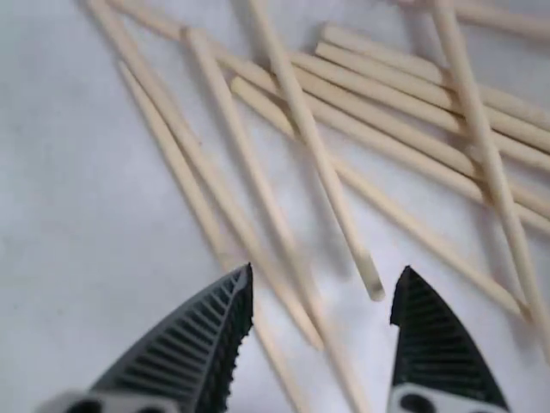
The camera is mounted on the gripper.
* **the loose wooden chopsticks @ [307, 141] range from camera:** 12.1 centimeters.
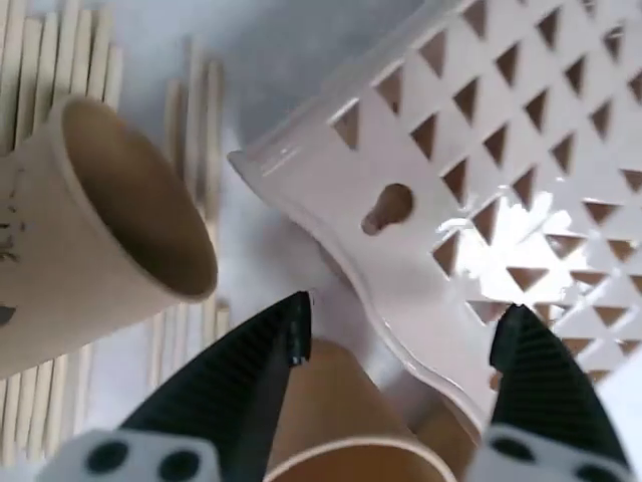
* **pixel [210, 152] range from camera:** 19.3 centimeters.
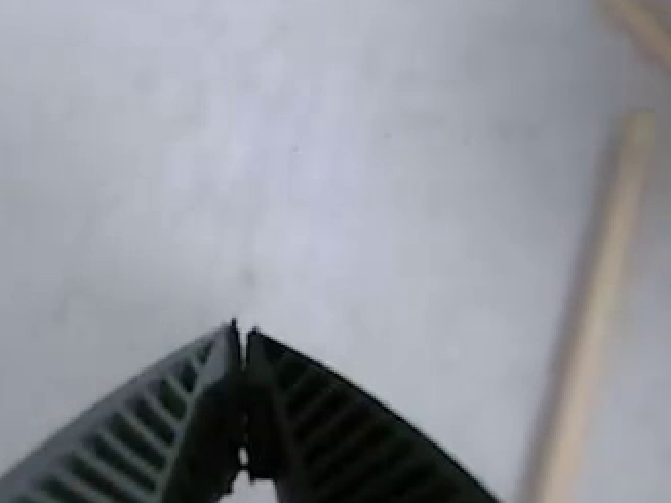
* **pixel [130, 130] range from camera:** 18.5 centimeters.
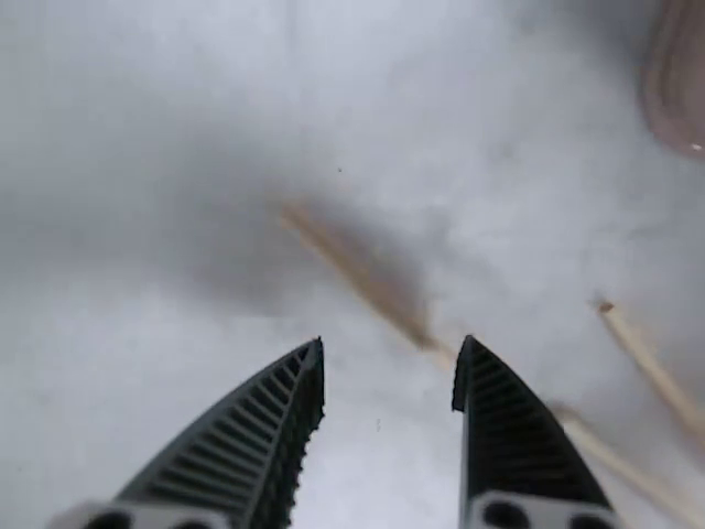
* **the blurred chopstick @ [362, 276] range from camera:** 12.1 centimeters.
